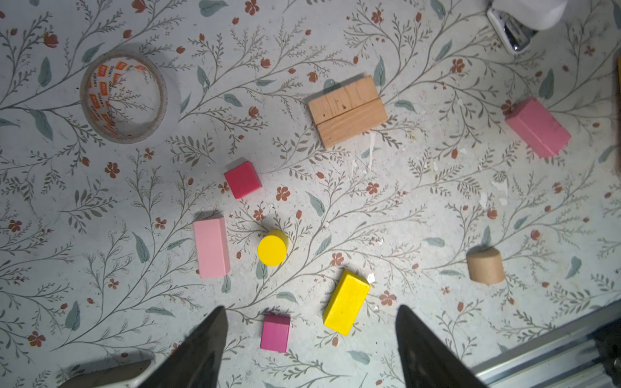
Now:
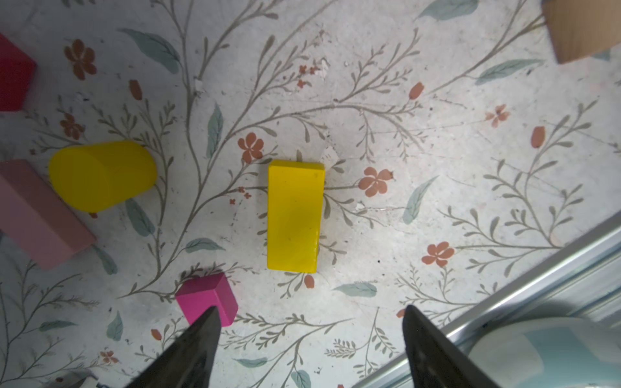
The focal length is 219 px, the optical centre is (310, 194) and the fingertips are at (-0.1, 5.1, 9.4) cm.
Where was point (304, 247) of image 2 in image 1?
[346, 320]
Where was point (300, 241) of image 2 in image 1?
[346, 315]
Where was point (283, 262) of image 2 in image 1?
[333, 324]
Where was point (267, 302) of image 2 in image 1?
[305, 346]
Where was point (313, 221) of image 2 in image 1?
[356, 308]
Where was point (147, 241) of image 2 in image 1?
[258, 282]
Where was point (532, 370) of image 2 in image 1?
out of view
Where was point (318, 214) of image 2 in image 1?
[360, 306]
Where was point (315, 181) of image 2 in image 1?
[365, 289]
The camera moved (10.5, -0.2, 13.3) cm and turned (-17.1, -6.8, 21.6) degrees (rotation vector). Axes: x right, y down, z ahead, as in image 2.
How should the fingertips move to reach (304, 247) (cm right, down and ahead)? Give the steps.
In image 1: (346, 320)
Lens distortion: small
With the camera's turn undone = (346, 320) rotated by (17.1, 6.8, -21.6) degrees = (397, 224)
Shift in x = 397 - 304 = 93 px
Pixels from centre = 397 - 310 = 87 px
Depth = (focal length · move right - pixels from centre · move ahead) / shift = (219 · 10.5 - 87 · 13.3) / 93 = (2299.5 - 1157.1) / 93 = 1142.4 / 93 = 12.3 cm
Right of the camera ≈ -0.4 cm
Down from the camera ≈ 2.8 cm
Offset = (right, down, depth) - fingertips = (-0.4, 2.8, 12.3) - (-0.1, 5.1, 9.4) = (-0.3, -2.3, 2.9) cm
Between the fingers? no
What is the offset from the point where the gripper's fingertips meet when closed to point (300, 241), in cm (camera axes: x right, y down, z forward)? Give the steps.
In image 1: (346, 315)
Lens distortion: small
With the camera's turn undone = (346, 315) rotated by (17.1, 6.8, -21.6) degrees = (396, 220)
Shift in x = 396 - 300 = 96 px
Pixels from centre = 396 - 310 = 86 px
Depth = (focal length · move right - pixels from centre · move ahead) / shift = (219 · 10.5 - 86 · 13.3) / 96 = (2299.5 - 1143.8) / 96 = 1155.7 / 96 = 12.0 cm
Right of the camera ≈ -0.6 cm
Down from the camera ≈ 2.4 cm
Offset = (right, down, depth) - fingertips = (-0.6, 2.4, 12.0) - (-0.1, 5.1, 9.4) = (-0.5, -2.7, 2.6) cm
Between the fingers? no
